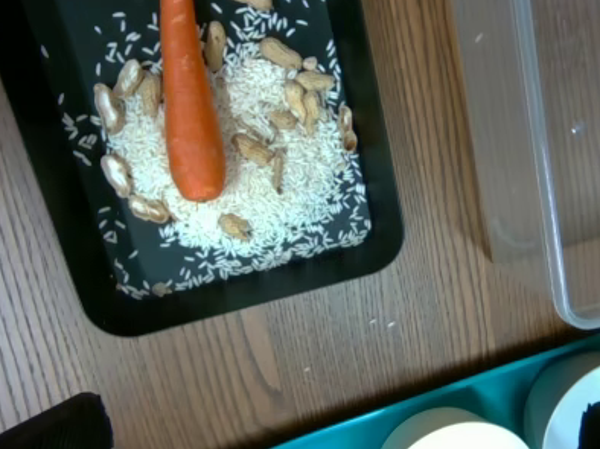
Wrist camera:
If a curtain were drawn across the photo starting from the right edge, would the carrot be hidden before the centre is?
no
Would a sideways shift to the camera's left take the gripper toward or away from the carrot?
toward
